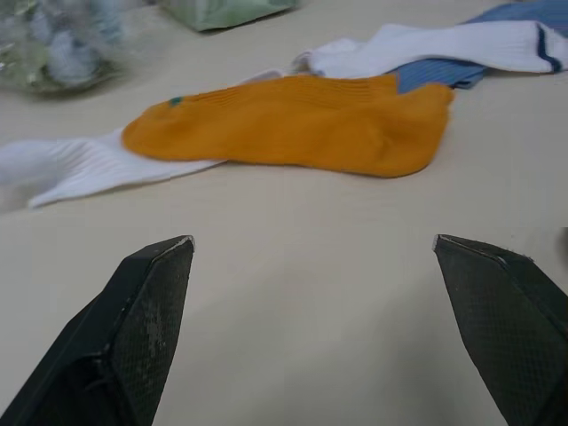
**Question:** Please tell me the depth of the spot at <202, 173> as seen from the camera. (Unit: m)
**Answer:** around 0.211 meters

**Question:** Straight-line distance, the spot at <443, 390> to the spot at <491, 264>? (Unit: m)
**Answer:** around 0.046 meters

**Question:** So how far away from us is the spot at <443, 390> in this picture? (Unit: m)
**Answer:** around 0.098 meters

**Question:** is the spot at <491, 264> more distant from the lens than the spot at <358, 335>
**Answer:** no

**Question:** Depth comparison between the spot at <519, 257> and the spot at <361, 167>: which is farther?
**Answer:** the spot at <361, 167>

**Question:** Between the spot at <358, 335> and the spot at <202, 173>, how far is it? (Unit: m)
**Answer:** around 0.132 meters

